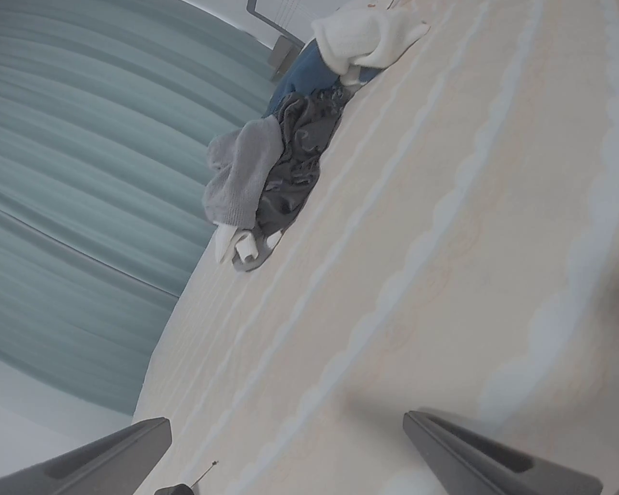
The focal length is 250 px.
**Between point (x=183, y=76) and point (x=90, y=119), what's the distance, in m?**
0.607 m

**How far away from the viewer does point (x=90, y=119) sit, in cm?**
109.3 cm

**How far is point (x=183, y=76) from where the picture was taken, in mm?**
1222 mm

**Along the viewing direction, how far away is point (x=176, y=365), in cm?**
51.4 cm

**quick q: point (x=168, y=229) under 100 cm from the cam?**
no

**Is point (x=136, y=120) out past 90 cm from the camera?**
yes

